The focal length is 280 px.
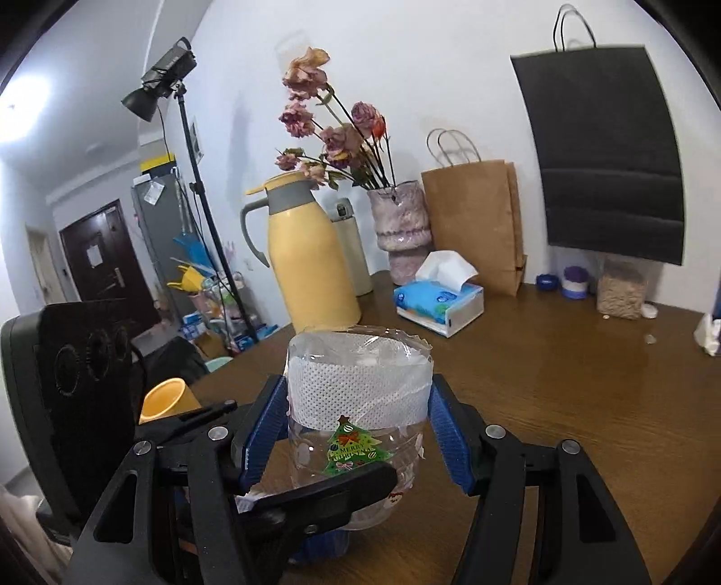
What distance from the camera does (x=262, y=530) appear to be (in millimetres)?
63

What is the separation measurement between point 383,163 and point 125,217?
413.6 centimetres

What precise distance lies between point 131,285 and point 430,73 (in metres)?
4.323

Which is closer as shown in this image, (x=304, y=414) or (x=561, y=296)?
(x=304, y=414)

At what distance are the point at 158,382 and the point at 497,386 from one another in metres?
1.131

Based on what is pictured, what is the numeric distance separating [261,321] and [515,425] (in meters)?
1.891

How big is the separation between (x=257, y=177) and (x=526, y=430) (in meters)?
1.305

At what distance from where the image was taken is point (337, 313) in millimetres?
505

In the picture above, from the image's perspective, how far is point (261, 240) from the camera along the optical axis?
1.376 metres

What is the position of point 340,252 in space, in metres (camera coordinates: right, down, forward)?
(-0.028, -0.096, 0.495)

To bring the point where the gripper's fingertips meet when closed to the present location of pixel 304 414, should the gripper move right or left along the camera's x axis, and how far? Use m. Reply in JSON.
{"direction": "left", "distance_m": 0.021}

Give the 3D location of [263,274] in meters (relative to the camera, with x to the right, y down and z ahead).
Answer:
(-0.538, -0.183, 1.542)

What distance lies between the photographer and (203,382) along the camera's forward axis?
0.472 m

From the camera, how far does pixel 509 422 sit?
24.9cm

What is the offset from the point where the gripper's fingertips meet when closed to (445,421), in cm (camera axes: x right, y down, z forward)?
(3.2, 0.6, -3.7)

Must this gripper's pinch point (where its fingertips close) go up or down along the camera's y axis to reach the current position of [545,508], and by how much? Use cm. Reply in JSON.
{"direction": "down", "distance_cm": 2.5}

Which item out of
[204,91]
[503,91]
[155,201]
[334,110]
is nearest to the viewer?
[503,91]

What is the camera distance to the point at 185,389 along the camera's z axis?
32.9cm

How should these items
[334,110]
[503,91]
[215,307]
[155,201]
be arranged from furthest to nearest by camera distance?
[155,201] > [215,307] > [334,110] > [503,91]

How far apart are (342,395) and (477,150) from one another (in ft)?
1.859

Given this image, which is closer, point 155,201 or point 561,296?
point 561,296

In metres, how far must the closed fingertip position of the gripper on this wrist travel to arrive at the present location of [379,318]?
0.412

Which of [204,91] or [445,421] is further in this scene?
[204,91]

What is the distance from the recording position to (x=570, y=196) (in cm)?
29.5

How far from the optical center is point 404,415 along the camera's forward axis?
9.7cm

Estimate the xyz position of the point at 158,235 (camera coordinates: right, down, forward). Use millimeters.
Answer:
(-1904, -683, 2121)

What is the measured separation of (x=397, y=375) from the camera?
0.100 metres
